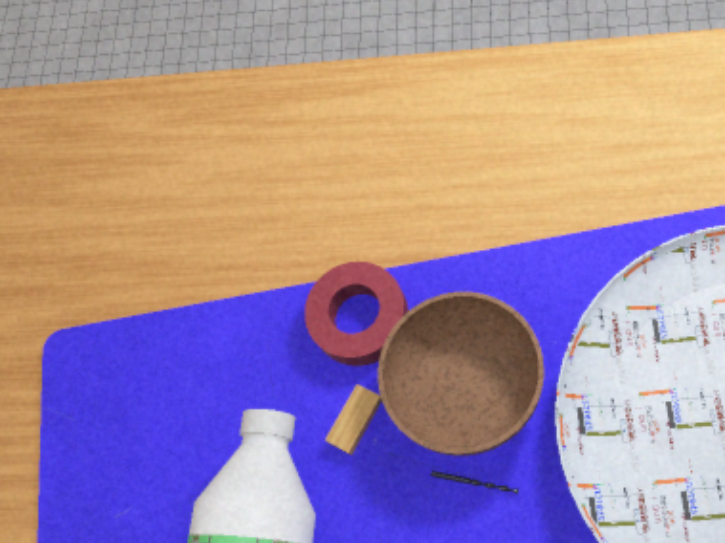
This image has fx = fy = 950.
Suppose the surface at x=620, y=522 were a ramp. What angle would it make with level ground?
30 deg
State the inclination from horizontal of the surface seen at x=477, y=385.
0 deg
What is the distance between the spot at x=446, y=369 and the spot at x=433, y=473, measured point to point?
6.2 centimetres
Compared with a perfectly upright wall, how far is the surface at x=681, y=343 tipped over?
90 deg
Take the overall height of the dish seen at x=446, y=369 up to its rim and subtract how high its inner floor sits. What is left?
3.2 centimetres
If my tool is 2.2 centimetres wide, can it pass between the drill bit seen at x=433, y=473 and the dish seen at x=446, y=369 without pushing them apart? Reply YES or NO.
NO
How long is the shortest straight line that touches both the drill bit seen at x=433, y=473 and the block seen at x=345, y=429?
4.8 centimetres
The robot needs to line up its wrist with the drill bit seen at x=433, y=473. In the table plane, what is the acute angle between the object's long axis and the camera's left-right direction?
14 deg
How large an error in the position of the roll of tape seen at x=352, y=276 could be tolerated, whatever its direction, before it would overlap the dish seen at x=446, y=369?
0.5 centimetres
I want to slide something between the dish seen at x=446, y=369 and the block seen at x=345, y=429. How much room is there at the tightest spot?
1.1 centimetres
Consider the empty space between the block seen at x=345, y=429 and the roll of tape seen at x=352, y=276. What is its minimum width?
1.3 centimetres
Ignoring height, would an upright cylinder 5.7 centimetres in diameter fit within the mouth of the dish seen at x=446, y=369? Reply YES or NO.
YES
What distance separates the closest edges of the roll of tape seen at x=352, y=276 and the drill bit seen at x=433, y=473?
7.6 centimetres
